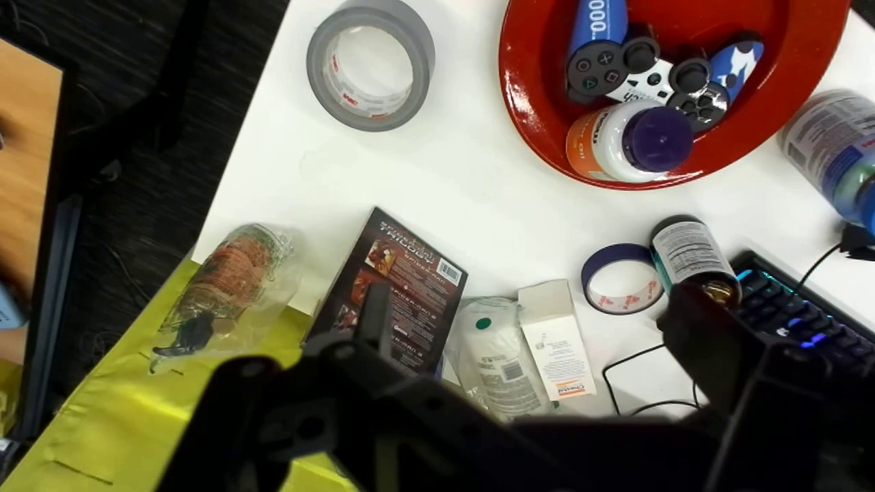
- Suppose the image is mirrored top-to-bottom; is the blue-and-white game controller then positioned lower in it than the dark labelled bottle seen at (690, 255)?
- Yes
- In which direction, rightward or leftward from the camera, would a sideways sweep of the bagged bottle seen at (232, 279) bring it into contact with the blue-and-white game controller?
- Rightward
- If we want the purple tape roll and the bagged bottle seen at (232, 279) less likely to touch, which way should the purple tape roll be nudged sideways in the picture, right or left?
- Right
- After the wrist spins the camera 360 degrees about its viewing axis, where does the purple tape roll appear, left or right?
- Right
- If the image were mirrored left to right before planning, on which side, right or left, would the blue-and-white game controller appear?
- Left
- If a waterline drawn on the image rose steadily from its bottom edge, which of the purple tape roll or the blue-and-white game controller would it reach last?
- The blue-and-white game controller
